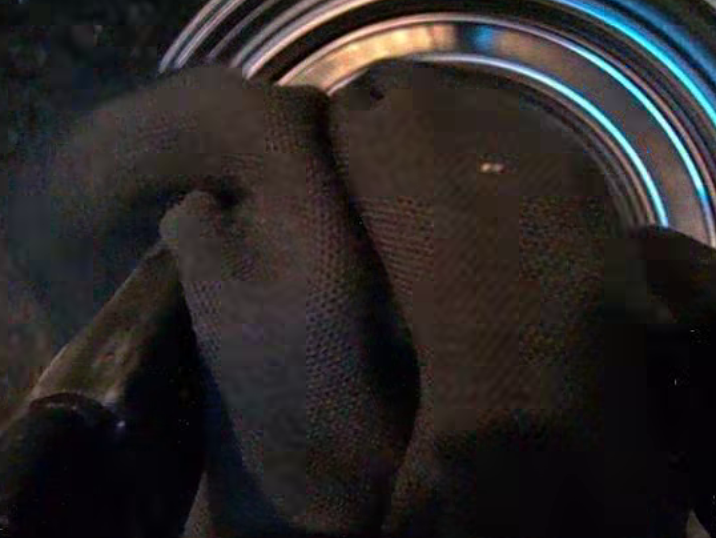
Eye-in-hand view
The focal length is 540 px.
- What's the distance to the drum seen at (x=614, y=60) from the camera position? No need to be exact. Don't use digits.
- forty-one centimetres
- How far is the point at (x=93, y=212) from where the picture was taken? No need to be exact. Don't use digits.
- nine centimetres
- How far back from the point at (x=417, y=204) is the point at (x=63, y=149) along the optical axis? No need to be exact. Don't use digits.
- three centimetres
- How far is the point at (x=386, y=350) from me, looking through this camera? No need to be exact. Don't use digits.
- six centimetres
- Distance from the drum seen at (x=614, y=60) to the point at (x=91, y=209)? No need to be exact. Don't use digits.
- forty-three centimetres
- Measure the point at (x=386, y=350) to the point at (x=171, y=297), straight line. No need to be exact. Don't use digits.
- three centimetres
- Looking at this photo, what's the depth of the point at (x=91, y=209)? No need to be exact. Don't use digits.
- nine centimetres
- depth of the point at (x=692, y=215)
No need to be exact. Don't use digits.
- forty-one centimetres
